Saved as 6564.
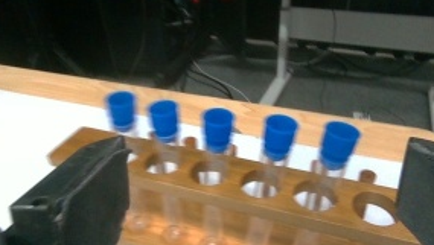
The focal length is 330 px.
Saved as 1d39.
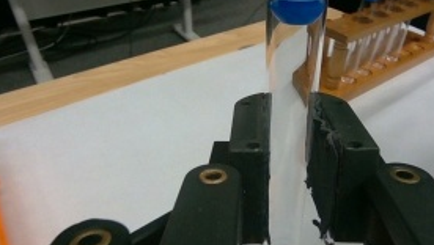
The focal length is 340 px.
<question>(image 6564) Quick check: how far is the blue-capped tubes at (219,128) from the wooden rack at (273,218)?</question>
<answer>5.4 centimetres</answer>
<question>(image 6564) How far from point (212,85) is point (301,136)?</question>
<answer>143.8 centimetres</answer>
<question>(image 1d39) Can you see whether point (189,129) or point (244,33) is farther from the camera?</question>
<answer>point (244,33)</answer>
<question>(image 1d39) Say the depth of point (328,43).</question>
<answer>37.3 centimetres</answer>
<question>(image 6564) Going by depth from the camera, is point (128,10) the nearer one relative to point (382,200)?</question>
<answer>no</answer>
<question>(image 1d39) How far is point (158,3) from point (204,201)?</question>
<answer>234.9 centimetres</answer>
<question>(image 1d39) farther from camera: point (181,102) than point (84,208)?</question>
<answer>yes</answer>
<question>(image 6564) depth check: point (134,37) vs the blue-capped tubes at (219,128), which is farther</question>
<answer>point (134,37)</answer>
